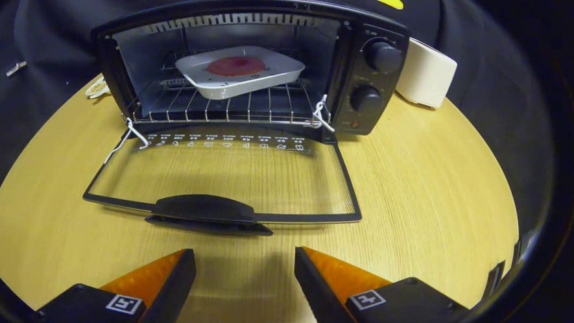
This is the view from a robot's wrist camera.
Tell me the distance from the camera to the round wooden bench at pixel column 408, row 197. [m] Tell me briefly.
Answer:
Roughly 0.234 m.
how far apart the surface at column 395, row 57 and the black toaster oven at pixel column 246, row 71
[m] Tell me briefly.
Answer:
About 0.172 m apart.
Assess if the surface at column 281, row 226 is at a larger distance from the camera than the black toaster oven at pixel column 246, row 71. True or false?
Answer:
false
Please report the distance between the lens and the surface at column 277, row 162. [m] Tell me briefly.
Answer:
0.245 m from the camera.
